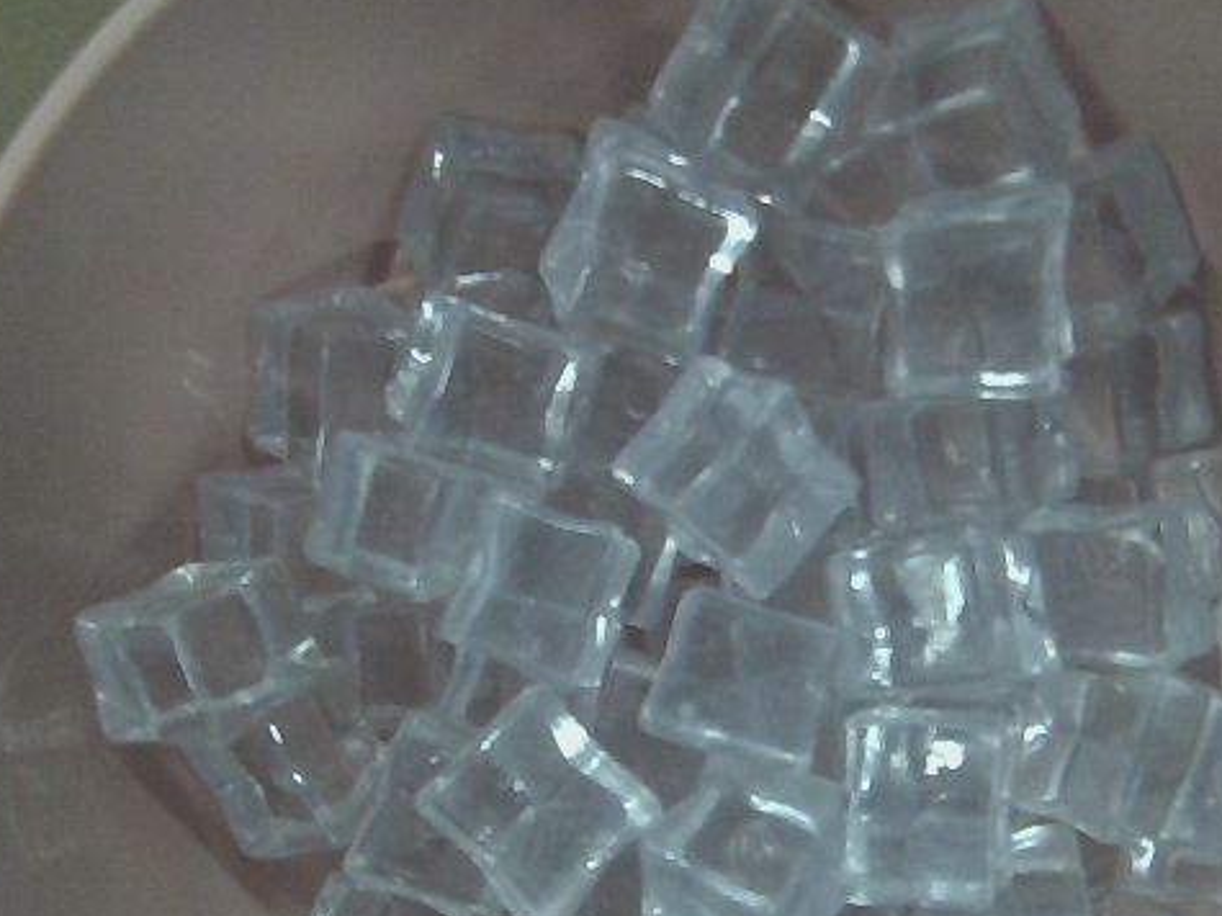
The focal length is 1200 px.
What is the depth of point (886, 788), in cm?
16.0
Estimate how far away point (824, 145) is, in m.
0.16
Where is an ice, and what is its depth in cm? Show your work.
Position in the image: (731, 459)
Edge pixels: (662, 405), (819, 537)
Span in pixels = sqrt((819 - 662)^2 + (537 - 405)^2) = 205 px
True span: about 2.8 cm
Depth = focal length * true span / span in pixels = 1200 * 2.8 / 205 = 16.4 cm
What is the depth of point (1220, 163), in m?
0.16
